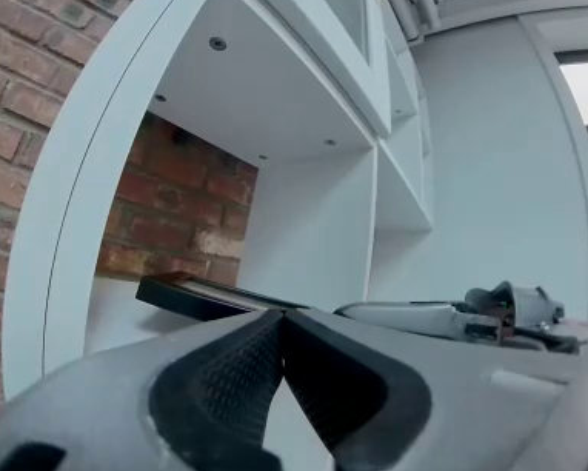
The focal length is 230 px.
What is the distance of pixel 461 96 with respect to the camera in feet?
3.29

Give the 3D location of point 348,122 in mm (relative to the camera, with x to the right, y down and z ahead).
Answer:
(64, -127, 241)

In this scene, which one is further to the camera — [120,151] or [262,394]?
[262,394]

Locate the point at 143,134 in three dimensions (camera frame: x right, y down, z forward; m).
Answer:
(-0.252, -0.163, 0.320)

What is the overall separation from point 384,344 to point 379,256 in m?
0.94

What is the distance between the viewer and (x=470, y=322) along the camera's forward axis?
0.424 feet

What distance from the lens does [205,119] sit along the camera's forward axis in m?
0.27

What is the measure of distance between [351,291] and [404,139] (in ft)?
1.95

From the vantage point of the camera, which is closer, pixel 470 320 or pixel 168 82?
pixel 470 320

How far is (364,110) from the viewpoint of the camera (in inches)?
9.46

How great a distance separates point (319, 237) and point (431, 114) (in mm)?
1259

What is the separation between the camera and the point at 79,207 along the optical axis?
2.58 inches

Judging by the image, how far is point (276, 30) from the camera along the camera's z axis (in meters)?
0.13

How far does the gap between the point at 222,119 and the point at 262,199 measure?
0.536 feet

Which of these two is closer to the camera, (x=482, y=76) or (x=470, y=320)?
(x=470, y=320)

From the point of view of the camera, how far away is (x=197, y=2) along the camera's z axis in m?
0.09

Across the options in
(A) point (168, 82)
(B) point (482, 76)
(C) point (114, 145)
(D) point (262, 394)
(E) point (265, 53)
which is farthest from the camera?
(B) point (482, 76)

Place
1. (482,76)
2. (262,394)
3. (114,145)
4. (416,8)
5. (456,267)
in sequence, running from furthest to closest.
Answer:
(416,8)
(482,76)
(456,267)
(262,394)
(114,145)

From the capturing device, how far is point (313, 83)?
0.612 ft

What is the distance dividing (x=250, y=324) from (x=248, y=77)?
209 millimetres

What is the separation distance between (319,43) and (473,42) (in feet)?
5.80

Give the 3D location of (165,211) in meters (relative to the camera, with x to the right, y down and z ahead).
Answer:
(-0.224, -0.037, 0.370)

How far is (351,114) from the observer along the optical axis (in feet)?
0.76
